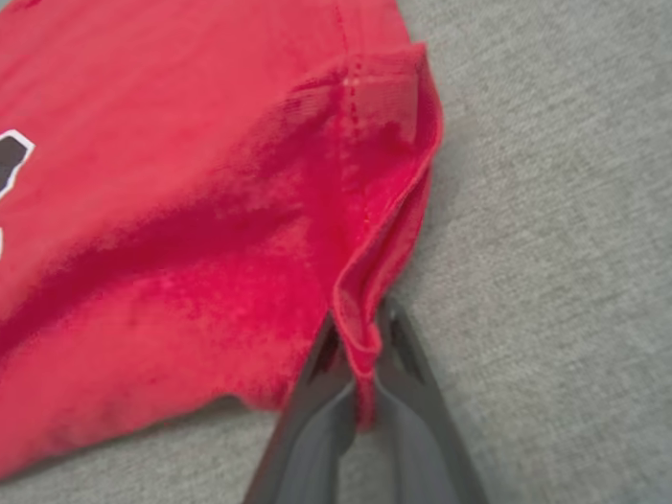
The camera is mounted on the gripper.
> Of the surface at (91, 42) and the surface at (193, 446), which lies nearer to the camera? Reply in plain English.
Looks like the surface at (193, 446).
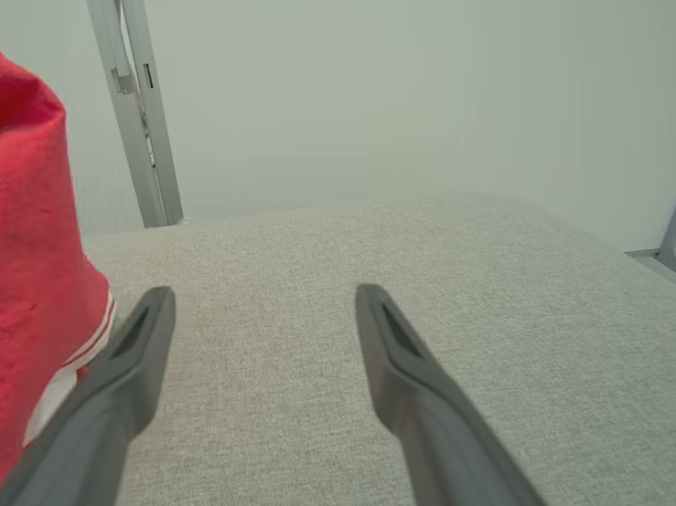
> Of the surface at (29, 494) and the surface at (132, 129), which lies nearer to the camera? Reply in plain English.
Looks like the surface at (29, 494).
